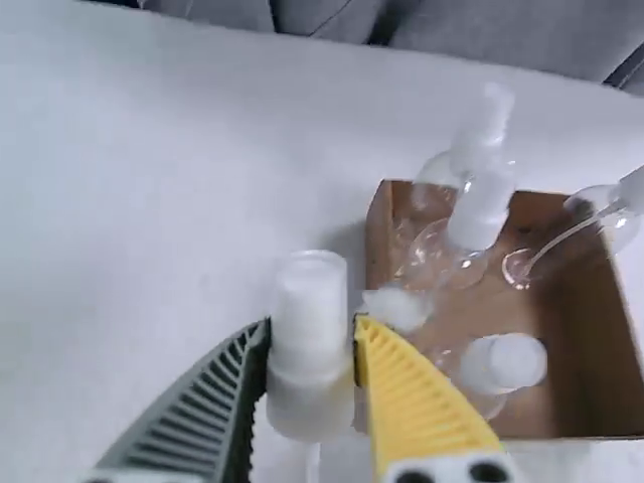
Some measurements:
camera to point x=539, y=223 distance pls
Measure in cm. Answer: The camera is 31.0 centimetres from point x=539, y=223.
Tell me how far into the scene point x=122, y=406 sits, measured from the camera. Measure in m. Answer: 0.254 metres from the camera.
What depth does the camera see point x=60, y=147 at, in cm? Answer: It's roughly 31.8 centimetres from the lens.
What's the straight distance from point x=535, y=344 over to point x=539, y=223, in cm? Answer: I'd say 18.5 centimetres.
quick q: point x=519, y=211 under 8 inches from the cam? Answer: no
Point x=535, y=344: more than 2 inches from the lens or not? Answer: yes
